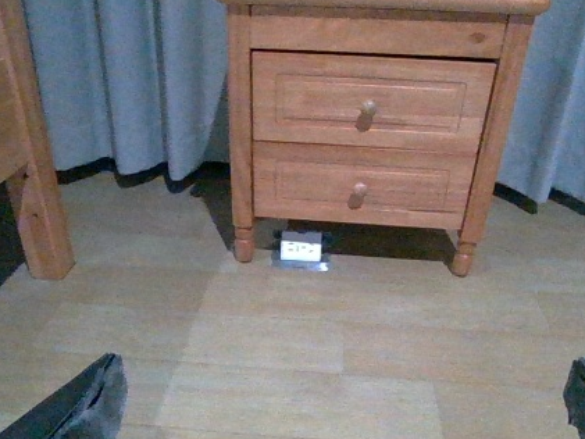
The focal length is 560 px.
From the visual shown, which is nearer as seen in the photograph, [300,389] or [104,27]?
[300,389]

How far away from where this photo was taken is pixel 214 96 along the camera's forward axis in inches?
47.91

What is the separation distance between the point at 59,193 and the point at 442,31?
0.68 metres

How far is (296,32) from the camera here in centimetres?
83.7

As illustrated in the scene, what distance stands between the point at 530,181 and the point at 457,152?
42.9 cm

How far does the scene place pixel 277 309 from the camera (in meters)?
0.96

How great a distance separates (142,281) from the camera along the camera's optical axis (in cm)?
102.8

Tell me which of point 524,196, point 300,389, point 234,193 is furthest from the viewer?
point 524,196

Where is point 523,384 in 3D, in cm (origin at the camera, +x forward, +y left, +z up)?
(80.6, -34.4, -24.5)

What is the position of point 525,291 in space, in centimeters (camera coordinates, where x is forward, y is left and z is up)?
(102.4, -43.6, -13.4)

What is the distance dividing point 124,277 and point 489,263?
71.6 cm

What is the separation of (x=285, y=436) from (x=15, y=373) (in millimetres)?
414

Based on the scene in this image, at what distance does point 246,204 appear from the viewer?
3.202 feet

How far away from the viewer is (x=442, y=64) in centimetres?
84.9

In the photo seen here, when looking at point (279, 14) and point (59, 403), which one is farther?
point (279, 14)

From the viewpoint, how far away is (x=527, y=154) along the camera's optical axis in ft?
3.98

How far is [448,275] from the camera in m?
1.07

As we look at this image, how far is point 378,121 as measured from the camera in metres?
0.89

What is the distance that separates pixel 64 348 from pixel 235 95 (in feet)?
1.57

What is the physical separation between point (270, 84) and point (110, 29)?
1.476 ft

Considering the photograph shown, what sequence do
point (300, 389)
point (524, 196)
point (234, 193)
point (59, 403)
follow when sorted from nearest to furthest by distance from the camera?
point (59, 403)
point (300, 389)
point (234, 193)
point (524, 196)

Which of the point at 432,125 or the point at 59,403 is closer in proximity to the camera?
the point at 59,403

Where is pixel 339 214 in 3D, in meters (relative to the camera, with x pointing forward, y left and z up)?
(0.976, -0.083, 0.007)
